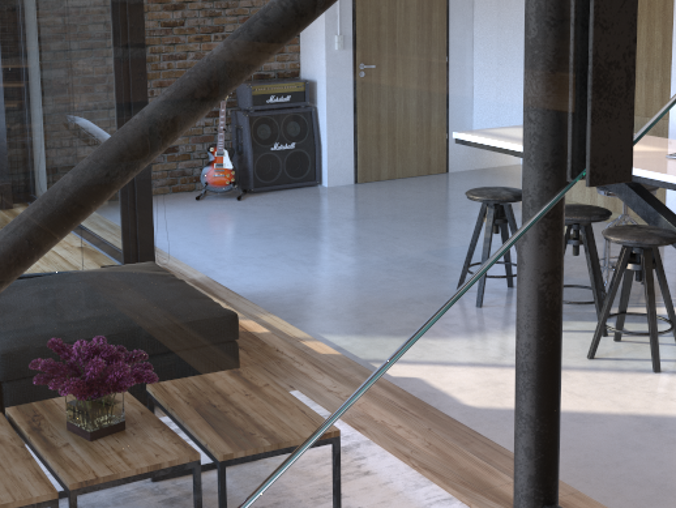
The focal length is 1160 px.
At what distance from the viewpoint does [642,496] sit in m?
4.40

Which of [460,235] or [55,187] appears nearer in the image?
[55,187]

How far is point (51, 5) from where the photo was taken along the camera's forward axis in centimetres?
44

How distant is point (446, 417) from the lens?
15.9ft

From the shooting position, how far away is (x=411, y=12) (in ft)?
1.70

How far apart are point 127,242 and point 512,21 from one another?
8.3 inches

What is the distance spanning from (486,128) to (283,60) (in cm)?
11

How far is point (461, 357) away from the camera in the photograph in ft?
19.3

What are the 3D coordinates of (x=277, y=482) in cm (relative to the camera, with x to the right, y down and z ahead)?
(-21, 78, 401)

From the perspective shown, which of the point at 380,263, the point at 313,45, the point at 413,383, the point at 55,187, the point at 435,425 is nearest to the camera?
the point at 55,187

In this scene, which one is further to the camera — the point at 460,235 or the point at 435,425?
the point at 435,425

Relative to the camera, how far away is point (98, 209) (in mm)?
463

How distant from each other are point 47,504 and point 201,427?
7cm

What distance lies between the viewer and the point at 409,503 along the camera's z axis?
3.87m

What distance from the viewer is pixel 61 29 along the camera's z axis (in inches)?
17.3

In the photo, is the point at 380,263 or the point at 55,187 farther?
the point at 380,263

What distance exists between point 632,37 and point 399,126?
0.13 meters

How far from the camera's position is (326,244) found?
0.52 meters

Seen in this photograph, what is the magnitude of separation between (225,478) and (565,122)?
236 millimetres

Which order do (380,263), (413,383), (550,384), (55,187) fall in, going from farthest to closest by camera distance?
(413,383) > (550,384) > (380,263) > (55,187)

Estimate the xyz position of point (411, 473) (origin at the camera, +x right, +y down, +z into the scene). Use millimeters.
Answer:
(250, 754, 4092)

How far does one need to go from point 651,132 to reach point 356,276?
7965 millimetres

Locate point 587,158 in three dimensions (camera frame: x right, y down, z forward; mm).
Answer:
(122, -47, 578)
